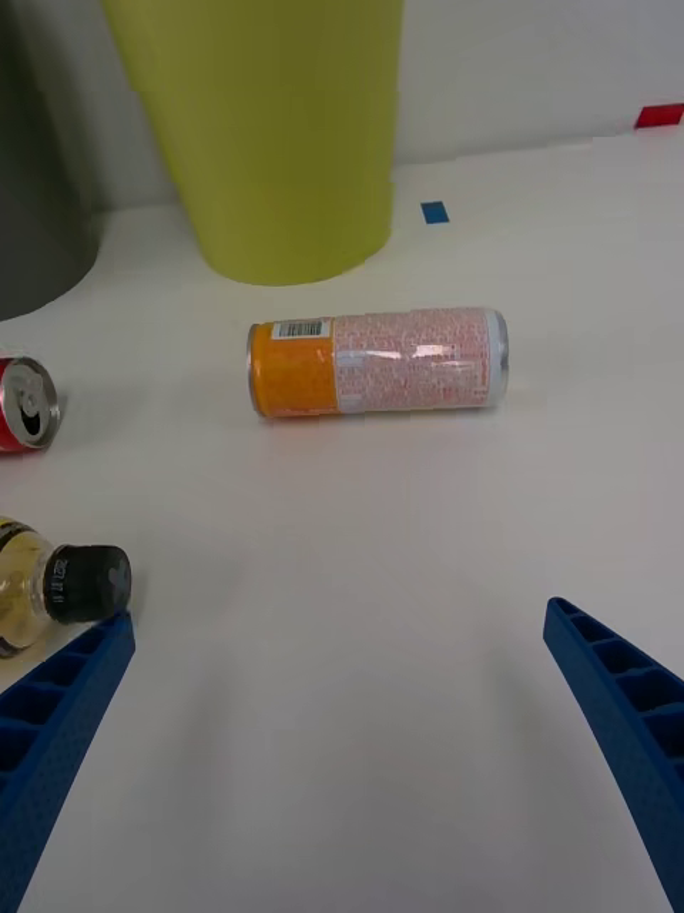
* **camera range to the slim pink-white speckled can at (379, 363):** 28 centimetres
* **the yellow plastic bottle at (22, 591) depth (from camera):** 22 centimetres
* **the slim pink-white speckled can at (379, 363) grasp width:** 5 centimetres
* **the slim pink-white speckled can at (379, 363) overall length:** 13 centimetres
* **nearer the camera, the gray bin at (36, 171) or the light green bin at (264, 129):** The light green bin
